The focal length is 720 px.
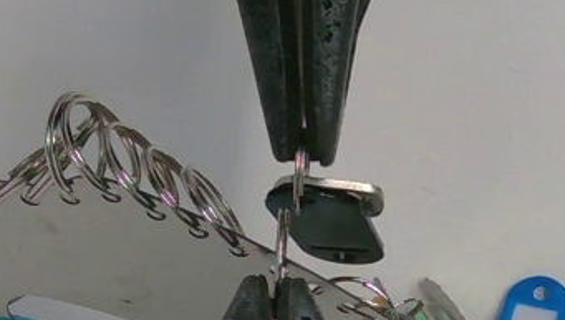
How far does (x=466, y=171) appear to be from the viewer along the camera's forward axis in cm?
26.8

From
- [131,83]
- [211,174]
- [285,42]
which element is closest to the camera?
[285,42]

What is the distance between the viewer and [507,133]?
26.9cm

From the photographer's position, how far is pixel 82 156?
0.482 feet

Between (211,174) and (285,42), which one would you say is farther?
(211,174)

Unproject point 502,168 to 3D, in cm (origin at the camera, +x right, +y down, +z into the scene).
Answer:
(8.1, 0.3, 26.4)

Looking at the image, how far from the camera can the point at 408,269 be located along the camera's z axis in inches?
10.24

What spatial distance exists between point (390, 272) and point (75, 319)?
5.17 inches

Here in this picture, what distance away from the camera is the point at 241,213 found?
0.290 meters

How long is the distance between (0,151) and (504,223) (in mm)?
230

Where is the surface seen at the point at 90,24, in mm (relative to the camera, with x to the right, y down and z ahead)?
(-93, -65, 352)

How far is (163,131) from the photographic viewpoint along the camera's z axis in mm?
316

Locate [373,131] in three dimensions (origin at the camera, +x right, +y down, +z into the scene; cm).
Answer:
(3.6, -1.1, 28.6)

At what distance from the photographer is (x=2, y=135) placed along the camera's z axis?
0.343 m

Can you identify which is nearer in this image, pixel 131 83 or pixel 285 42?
pixel 285 42

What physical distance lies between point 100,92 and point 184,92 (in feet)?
0.142

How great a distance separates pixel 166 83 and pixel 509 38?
0.148 m

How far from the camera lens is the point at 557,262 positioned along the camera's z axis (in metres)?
0.246

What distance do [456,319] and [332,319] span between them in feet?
0.317

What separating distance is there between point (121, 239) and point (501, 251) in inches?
5.90

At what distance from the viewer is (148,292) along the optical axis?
0.168m

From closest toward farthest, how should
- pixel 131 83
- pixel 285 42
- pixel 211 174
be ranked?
pixel 285 42 → pixel 211 174 → pixel 131 83
